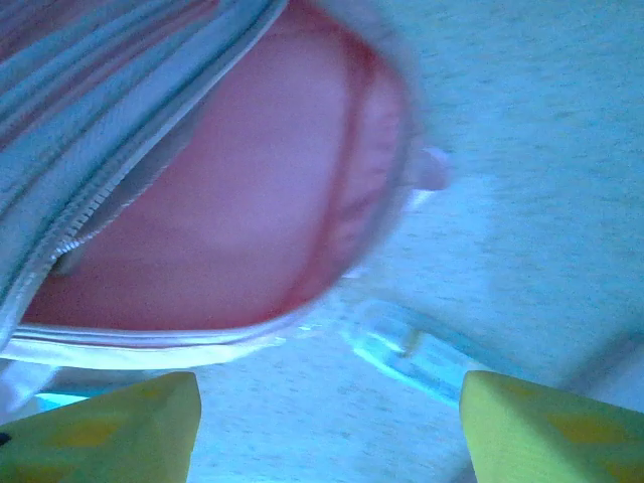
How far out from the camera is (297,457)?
282 millimetres

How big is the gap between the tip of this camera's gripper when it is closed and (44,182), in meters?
0.17

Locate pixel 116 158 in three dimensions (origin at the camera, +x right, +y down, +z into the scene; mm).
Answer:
(-110, -46, 208)

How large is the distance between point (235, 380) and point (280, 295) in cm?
7.4

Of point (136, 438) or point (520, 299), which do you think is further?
point (520, 299)

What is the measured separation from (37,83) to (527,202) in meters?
0.30

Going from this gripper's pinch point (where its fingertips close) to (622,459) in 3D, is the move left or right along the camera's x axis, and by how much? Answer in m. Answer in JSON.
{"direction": "right", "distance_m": 0.042}

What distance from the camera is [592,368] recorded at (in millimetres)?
267

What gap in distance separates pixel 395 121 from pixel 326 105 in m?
0.05

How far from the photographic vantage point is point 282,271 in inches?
10.67

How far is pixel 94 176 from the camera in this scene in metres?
0.20

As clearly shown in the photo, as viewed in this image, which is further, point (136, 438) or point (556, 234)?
point (556, 234)

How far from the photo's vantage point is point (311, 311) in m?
0.28

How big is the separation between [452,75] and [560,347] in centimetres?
20.4

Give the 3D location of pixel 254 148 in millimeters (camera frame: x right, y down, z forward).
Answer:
(-48, -67, 273)

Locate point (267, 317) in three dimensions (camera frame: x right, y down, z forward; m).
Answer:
(-0.037, 0.047, 0.260)

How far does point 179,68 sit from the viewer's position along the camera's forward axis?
8.94 inches

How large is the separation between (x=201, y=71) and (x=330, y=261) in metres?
0.14

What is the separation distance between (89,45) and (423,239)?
0.764ft

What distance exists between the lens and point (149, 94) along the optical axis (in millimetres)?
216

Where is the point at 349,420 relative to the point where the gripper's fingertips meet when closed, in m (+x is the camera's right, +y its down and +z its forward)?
(0.017, 0.090, 0.187)

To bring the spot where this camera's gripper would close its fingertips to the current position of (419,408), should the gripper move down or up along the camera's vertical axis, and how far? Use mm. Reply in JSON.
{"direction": "down", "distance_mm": 80}

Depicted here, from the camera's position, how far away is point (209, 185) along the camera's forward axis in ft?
0.89

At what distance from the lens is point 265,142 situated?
0.27 metres

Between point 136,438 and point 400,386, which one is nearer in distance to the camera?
point 136,438
